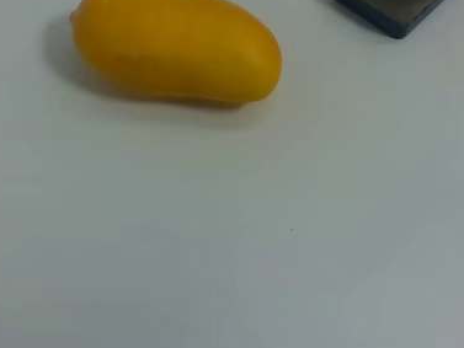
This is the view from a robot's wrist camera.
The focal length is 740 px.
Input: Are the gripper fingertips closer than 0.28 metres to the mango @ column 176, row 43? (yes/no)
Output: yes
